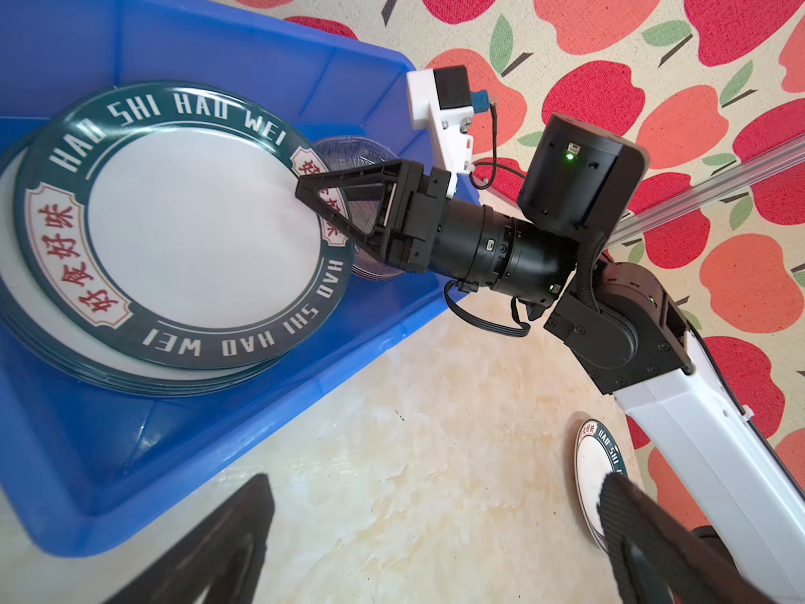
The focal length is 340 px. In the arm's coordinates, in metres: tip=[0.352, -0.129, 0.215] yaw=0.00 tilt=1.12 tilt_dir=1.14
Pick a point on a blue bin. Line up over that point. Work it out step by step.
Blue bin: at (94, 456)
Spot straight below the gripper: (235, 493)
Offset right in the picture ≈ -0.078 m
Offset up in the picture ≈ 0.017 m
Picture right, in the arm's axes = (cos(yaw), sin(yaw)) = (cos(0.00), sin(0.00)) = (1.000, 0.000)
Picture up, in the arm's axes = (-sin(yaw), cos(yaw)) = (0.000, 1.000)
Move = offset right × picture right + offset up × picture up = -0.078 × (1.000, 0.000) + 0.017 × (0.000, 1.000) = (-0.078, 0.017) m
Goal = tip + move = (0.352, -0.129) + (-0.078, 0.017) = (0.274, -0.112) m
Distance to move = √((-0.078)² + 0.017²) = 0.080 m
Lined up to begin with (within 0.02 m)? 0.080 ≥ 0.02, so no
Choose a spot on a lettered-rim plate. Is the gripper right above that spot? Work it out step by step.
Lettered-rim plate: at (84, 139)
Spot straight below the gripper: (235, 493)
Offset right in the picture ≈ -0.133 m
Offset up in the picture ≈ 0.163 m
Picture right, in the arm's axes = (cos(yaw), sin(yaw)) = (cos(0.00), sin(0.00)) = (1.000, 0.000)
Picture up, in the arm's axes = (-sin(yaw), cos(yaw)) = (0.000, 1.000)
Move = offset right × picture right + offset up × picture up = -0.133 × (1.000, 0.000) + 0.163 × (0.000, 1.000) = (-0.133, 0.163) m
Goal = tip + move = (0.352, -0.129) + (-0.133, 0.163) = (0.219, 0.034) m
Distance to move = √((-0.133)² + 0.163²) = 0.210 m
Lined up (within 0.02 m)? 0.210 ≥ 0.02, so no
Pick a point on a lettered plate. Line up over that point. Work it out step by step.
Lettered plate: at (175, 248)
Spot straight below the gripper: (235, 493)
Offset right in the picture ≈ -0.078 m
Offset up in the picture ≈ 0.125 m
Picture right, in the arm's axes = (cos(yaw), sin(yaw)) = (cos(0.00), sin(0.00)) = (1.000, 0.000)
Picture up, in the arm's axes = (-sin(yaw), cos(yaw)) = (0.000, 1.000)
Move = offset right × picture right + offset up × picture up = -0.078 × (1.000, 0.000) + 0.125 × (0.000, 1.000) = (-0.078, 0.125) m
Goal = tip + move = (0.352, -0.129) + (-0.078, 0.125) = (0.274, -0.004) m
Distance to move = √((-0.078)² + 0.125²) = 0.147 m
Lined up to begin with (within 0.02 m)? 0.147 ≥ 0.02, so no
